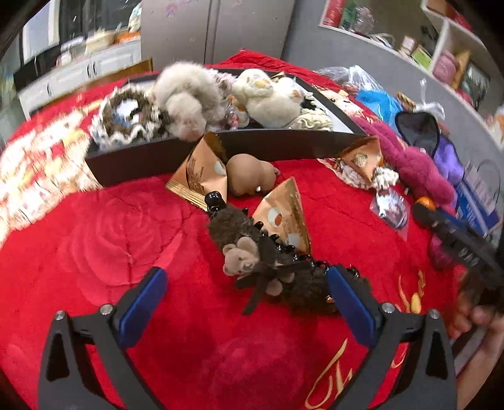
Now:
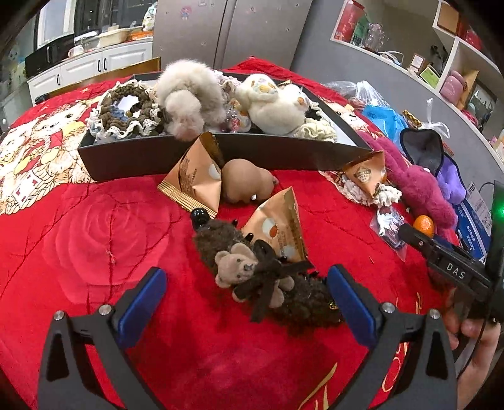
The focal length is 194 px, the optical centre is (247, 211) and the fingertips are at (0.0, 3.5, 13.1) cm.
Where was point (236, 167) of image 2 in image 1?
[240, 163]
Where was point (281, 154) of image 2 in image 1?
[281, 146]
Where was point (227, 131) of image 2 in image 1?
[228, 127]
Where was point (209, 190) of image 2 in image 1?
[216, 185]
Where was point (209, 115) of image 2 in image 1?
[209, 114]
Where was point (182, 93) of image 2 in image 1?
[182, 96]
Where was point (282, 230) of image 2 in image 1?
[287, 218]
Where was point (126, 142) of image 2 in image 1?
[133, 148]
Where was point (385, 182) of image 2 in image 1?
[382, 165]
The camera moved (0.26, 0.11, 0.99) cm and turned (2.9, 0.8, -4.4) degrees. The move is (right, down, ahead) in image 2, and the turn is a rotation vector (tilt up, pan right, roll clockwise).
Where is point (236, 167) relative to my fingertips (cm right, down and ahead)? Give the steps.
In image 1: (240, 163)
Lens distortion: small
Corrected for the turn = (240, 163) rotated by (-2.9, -0.8, 4.4) degrees = (241, 173)
Disparity in y = 173 - 167 = 6 px, too small to triangulate
Depth by eye ≈ 13.7 cm
Right of the camera = (x - centre x) * depth / focal length = (236 - 247) * 13.7 / 194 = -0.8 cm
Down from the camera = (y - centre y) * depth / focal length = (167 - 211) * 13.7 / 194 = -3.1 cm
Offset = (right, down, depth) - fingertips = (-0.8, -3.1, 13.7) - (0.0, 3.5, 13.1) = (-0.8, -6.6, 0.6) cm
Between the fingers? no
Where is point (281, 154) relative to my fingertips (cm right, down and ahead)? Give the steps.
In image 1: (281, 146)
Lens distortion: small
Corrected for the turn = (281, 146) rotated by (-2.9, -0.8, 4.4) degrees = (282, 160)
Disparity in y = 160 - 154 = 6 px, too small to triangulate
Depth by eye ≈ 17.0 cm
Right of the camera ≈ 3.2 cm
Down from the camera ≈ -5.2 cm
Offset = (right, down, depth) - fingertips = (3.2, -5.2, 17.0) - (0.0, 3.5, 13.1) = (3.2, -8.7, 3.9) cm
Between the fingers? no
